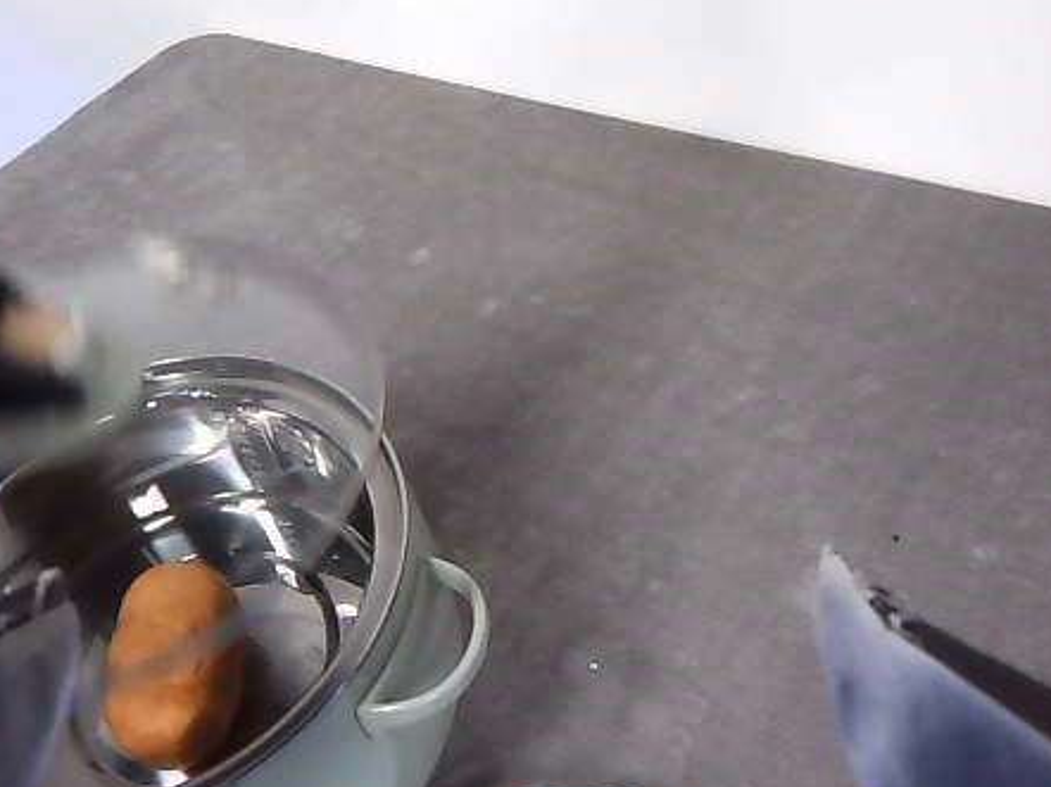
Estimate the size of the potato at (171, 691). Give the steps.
Real span ≈ 8.9 cm
Endpoints: (162, 771), (188, 561)
Apparent span = √((188 − 162)² + (771 − 561)²) = 212 px
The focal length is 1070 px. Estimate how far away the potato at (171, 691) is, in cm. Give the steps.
Distance from the camera = focal length × real span ÷ apparent span = 1070 × 8.9 ÷ 212 = 44.9 cm
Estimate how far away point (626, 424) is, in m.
0.624
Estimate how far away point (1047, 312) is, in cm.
62.4
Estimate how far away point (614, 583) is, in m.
0.554
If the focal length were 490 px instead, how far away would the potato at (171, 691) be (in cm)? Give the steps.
Distance from the camera = focal length × real span ÷ apparent span = 490 × 8.9 ÷ 212 = 20.6 cm
